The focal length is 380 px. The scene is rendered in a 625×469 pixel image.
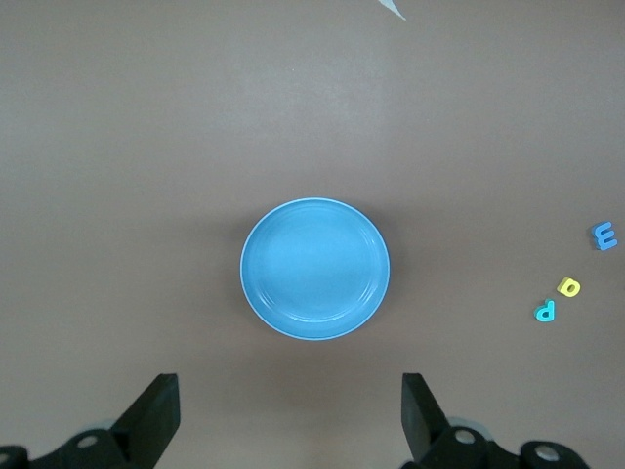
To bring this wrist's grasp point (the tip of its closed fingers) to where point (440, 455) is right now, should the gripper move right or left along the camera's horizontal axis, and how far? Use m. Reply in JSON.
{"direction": "right", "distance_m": 0.043}

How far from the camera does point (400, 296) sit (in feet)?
1.756

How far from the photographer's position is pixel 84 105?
47.7cm

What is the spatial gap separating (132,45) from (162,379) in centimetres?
46.2

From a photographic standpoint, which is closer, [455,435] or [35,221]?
[455,435]

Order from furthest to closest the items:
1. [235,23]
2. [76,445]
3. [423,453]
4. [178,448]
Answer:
[178,448] → [235,23] → [423,453] → [76,445]

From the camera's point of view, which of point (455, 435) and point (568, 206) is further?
point (568, 206)

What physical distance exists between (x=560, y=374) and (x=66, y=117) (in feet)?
2.558

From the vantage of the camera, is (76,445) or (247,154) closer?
(76,445)

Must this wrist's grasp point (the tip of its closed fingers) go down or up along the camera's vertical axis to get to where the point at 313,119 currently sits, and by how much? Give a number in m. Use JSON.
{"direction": "up", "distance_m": 0.214}

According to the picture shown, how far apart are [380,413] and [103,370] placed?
423 millimetres

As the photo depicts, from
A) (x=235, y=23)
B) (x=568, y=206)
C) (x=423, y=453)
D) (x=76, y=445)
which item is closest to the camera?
(x=76, y=445)

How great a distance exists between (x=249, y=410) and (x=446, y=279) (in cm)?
35.5

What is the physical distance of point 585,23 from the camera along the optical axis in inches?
18.02

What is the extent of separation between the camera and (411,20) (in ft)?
1.498

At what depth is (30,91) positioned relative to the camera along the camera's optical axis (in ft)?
1.553

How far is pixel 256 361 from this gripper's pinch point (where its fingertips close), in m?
0.418

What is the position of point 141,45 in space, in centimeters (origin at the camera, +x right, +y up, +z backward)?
(-21.5, 23.8, -46.2)

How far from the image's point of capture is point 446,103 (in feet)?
1.567

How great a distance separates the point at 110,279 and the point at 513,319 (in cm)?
57.7

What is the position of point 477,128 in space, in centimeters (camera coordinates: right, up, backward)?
(20.8, 14.2, -48.5)

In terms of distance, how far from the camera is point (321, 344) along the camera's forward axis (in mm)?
552

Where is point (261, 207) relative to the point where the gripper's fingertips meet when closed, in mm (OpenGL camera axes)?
(-62, 104, -342)

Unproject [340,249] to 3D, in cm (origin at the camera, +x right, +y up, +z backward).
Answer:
(3.4, -1.5, -51.2)

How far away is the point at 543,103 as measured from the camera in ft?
1.568

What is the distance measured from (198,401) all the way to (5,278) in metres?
0.324

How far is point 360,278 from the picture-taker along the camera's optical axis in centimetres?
52.0
